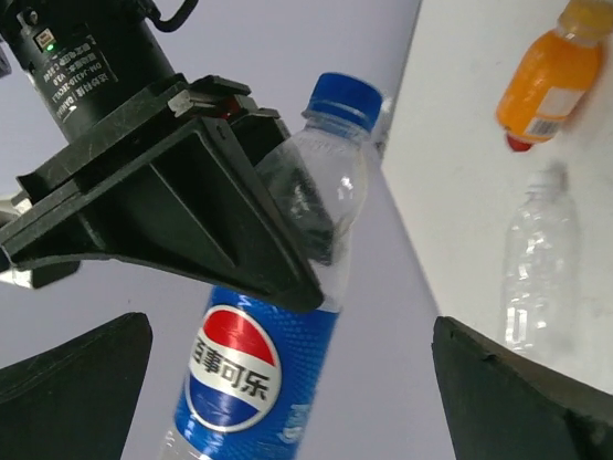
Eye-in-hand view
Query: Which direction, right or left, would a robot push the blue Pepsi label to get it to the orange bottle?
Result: right
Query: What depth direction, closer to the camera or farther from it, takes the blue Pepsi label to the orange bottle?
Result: farther
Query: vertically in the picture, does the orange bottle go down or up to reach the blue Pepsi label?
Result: down
